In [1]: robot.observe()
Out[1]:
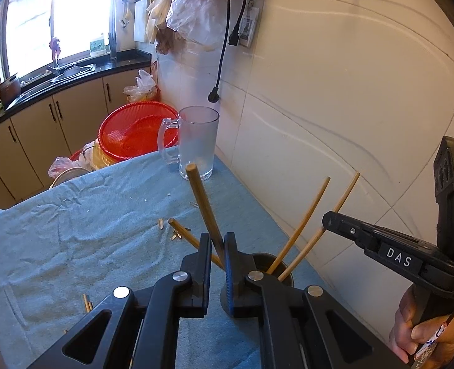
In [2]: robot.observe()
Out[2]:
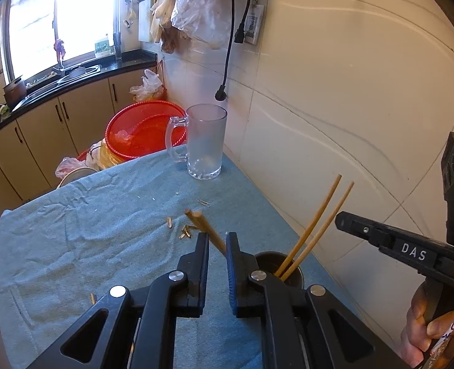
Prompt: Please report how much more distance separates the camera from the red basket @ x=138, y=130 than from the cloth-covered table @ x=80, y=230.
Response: The red basket @ x=138, y=130 is farther from the camera than the cloth-covered table @ x=80, y=230 by 490 mm.

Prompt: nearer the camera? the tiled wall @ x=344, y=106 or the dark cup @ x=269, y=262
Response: Of the tiled wall @ x=344, y=106 and the dark cup @ x=269, y=262, the lower depth value goes to the dark cup.

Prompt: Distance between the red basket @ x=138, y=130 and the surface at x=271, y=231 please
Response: Straight-line distance, the red basket @ x=138, y=130 to the surface at x=271, y=231: 726 mm.

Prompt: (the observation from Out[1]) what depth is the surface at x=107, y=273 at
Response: The surface at x=107, y=273 lies at roughly 250 mm from the camera.

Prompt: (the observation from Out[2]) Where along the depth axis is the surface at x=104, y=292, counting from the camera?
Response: In camera coordinates, the surface at x=104, y=292 has a depth of 225 mm.

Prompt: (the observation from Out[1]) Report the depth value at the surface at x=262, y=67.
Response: The camera is separated from the surface at x=262, y=67 by 400 mm.

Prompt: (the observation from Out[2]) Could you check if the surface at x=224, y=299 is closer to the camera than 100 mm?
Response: no

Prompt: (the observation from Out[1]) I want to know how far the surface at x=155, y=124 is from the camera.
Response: The photo places the surface at x=155, y=124 at a depth of 788 mm.

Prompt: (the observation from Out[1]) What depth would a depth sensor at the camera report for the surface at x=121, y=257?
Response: The scene depth at the surface at x=121, y=257 is 275 mm.

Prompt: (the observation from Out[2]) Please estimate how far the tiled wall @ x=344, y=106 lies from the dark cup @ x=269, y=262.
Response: The direct distance between the tiled wall @ x=344, y=106 and the dark cup @ x=269, y=262 works out to 305 mm.

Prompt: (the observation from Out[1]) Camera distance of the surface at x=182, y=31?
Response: Along the camera's viewing axis, the surface at x=182, y=31 is 399 mm out.

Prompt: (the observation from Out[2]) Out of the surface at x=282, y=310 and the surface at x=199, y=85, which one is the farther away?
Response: Comparing how far the surface at x=282, y=310 and the surface at x=199, y=85 are from the camera, the farther is the surface at x=199, y=85.

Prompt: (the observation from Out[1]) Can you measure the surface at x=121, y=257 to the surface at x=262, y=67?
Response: Measured in 3D, the distance from the surface at x=121, y=257 to the surface at x=262, y=67 is 512 mm.

